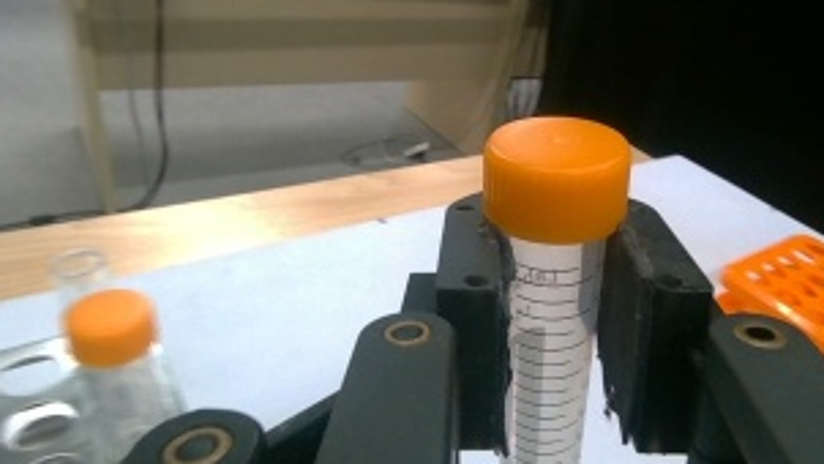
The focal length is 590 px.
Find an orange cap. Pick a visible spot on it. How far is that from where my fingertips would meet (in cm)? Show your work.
Where the fingertips would meet: at (537, 245), depth ≈ 11.2 cm
Orange cap: at (555, 186), depth ≈ 8.5 cm
Forward = object depth - fingertip depth = 8.5 - 11.2 = -2.7 cm
Right of the fingertips ≈ 0.0 cm
Down from the fingertips ≈ -0.9 cm
Total distance = √(forward² + right² + down²) = √((-2.7)² + 0.0² + (-0.9)²) = 2.8 cm
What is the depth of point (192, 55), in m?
1.404
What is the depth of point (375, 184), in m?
0.545
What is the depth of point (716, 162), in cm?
134.1
